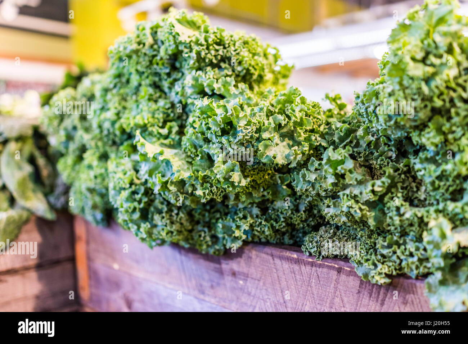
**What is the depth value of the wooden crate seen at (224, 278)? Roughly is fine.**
Approximately 91 centimeters.

